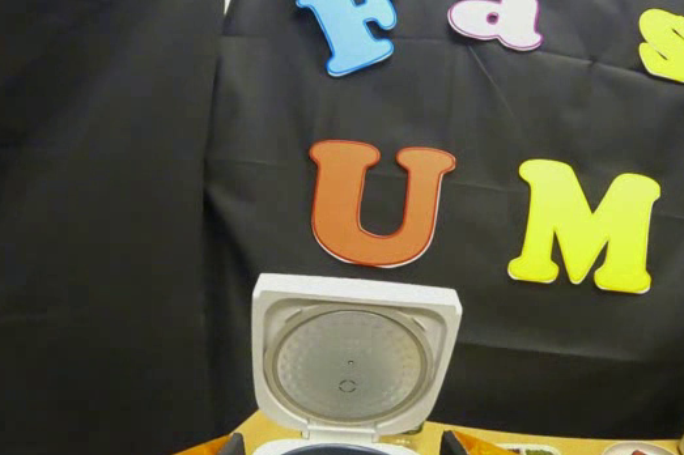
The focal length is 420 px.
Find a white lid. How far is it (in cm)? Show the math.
Location: (352, 336)
Opposite edges: (252, 352), (446, 366)
Apparent size = √((446 - 252)² + (366 - 352)²) = 195 px
True size ≈ 21.9 cm
Depth = focal length · true size / apparent size = 420 · 21.9 / 195 = 47.2 cm
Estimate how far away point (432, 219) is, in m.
0.84
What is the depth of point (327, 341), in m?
0.45
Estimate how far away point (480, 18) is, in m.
0.77
